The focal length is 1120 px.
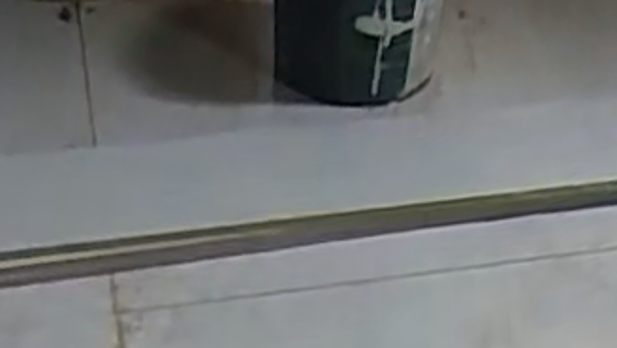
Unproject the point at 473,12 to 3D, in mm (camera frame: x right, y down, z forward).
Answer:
(160, -157, 1078)

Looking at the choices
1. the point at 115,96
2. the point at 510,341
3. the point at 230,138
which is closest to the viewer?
the point at 510,341

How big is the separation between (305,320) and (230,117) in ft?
0.751

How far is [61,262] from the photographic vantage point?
747 millimetres

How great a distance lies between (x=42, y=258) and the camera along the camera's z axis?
29.26 inches

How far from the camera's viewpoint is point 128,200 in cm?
82.6

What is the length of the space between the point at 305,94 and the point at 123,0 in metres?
0.218

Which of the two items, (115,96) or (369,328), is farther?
(115,96)

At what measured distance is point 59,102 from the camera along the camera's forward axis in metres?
0.922

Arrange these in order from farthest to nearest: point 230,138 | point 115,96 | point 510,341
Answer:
point 115,96
point 230,138
point 510,341

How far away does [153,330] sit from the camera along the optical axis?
72.6 cm

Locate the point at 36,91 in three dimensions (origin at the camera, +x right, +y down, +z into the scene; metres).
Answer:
(-0.227, -0.069, 0.942)

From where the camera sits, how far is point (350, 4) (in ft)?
2.805

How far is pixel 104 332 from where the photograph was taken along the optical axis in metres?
0.726

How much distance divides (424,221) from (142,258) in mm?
201

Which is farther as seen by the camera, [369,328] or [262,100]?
[262,100]

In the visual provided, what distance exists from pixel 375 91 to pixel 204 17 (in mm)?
239

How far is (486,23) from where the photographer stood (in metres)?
1.084

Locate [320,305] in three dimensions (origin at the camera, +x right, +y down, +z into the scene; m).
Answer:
(0.008, 0.087, 0.748)

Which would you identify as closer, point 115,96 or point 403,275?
point 403,275

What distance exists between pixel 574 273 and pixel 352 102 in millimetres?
256

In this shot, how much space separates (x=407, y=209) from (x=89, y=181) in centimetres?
23.4

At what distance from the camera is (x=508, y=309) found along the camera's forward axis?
747mm
